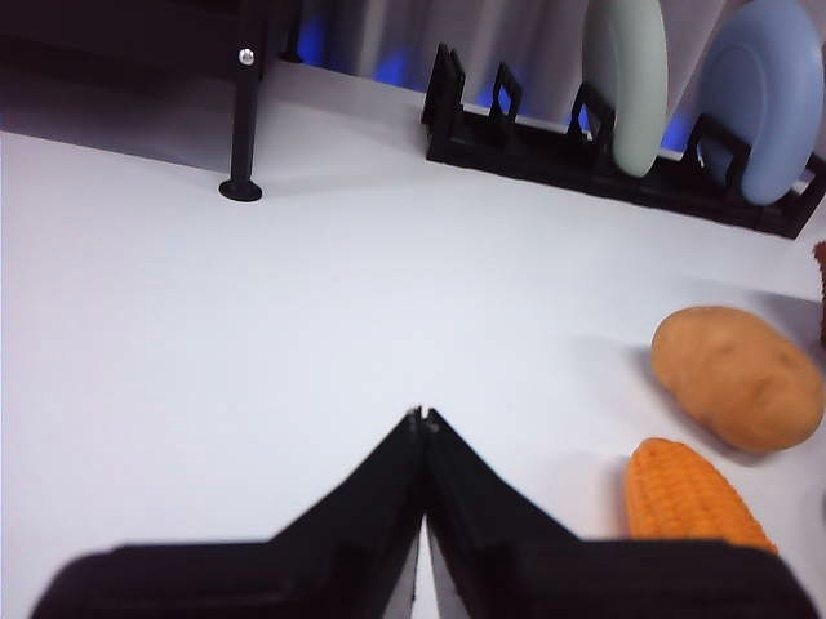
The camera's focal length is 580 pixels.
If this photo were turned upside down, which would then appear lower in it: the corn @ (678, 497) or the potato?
the potato
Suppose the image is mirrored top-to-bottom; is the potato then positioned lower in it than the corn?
yes
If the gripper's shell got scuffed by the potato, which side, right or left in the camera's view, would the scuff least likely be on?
left
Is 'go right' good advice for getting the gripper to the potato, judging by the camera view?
yes
